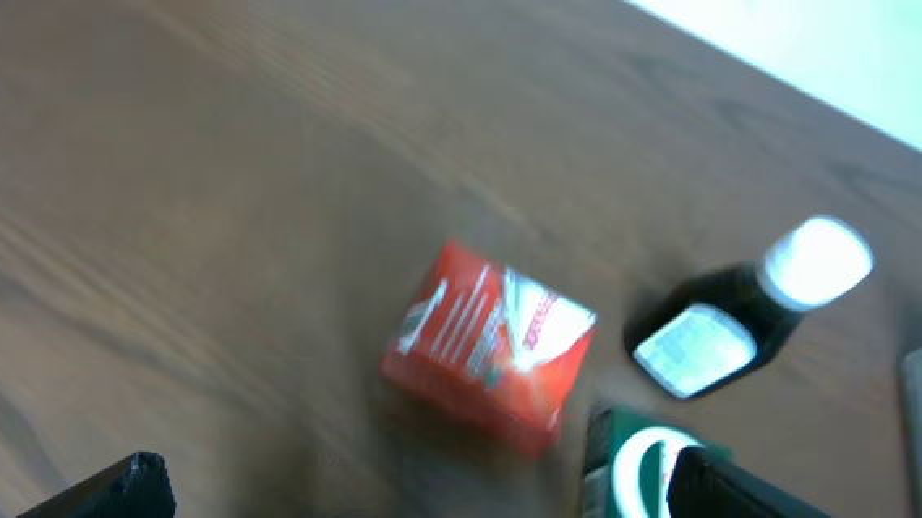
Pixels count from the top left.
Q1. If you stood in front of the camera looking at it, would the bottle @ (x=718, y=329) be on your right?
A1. no

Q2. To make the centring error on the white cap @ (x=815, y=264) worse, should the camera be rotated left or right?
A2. left

